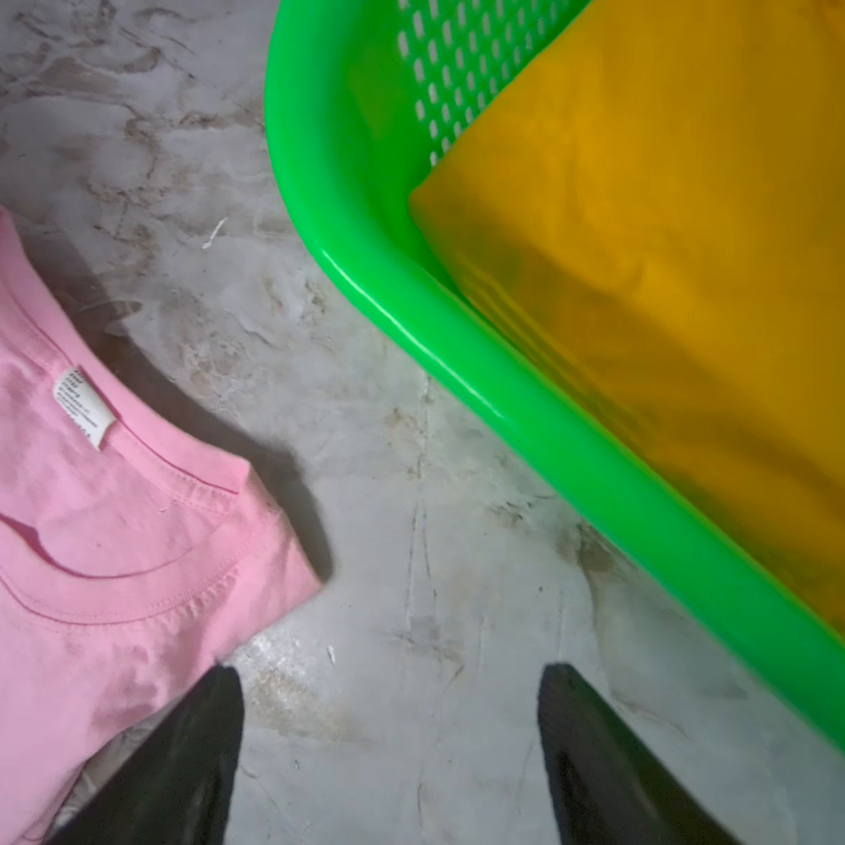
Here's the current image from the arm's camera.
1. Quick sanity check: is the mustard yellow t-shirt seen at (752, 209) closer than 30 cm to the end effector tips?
yes
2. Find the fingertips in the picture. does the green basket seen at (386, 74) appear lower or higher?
higher
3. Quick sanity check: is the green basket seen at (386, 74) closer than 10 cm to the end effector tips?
no
